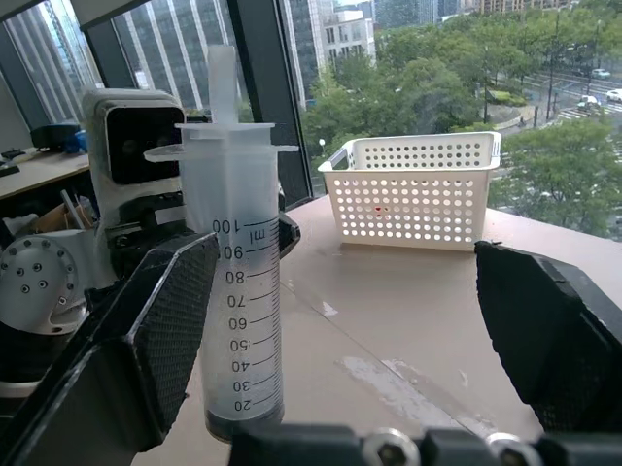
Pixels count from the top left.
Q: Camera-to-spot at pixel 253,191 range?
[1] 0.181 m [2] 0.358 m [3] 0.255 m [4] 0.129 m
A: [4] 0.129 m
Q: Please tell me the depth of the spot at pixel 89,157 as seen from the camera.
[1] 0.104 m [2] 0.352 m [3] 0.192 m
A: [3] 0.192 m
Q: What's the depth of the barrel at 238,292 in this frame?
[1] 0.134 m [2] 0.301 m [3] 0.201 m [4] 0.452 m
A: [1] 0.134 m
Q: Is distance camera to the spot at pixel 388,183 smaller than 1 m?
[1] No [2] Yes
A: [2] Yes
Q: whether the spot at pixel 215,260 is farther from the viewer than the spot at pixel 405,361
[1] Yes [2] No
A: [2] No
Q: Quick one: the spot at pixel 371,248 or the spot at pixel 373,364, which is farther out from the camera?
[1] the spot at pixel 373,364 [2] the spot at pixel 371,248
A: [2] the spot at pixel 371,248
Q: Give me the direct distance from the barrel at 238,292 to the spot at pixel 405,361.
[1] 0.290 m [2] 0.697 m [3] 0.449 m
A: [1] 0.290 m
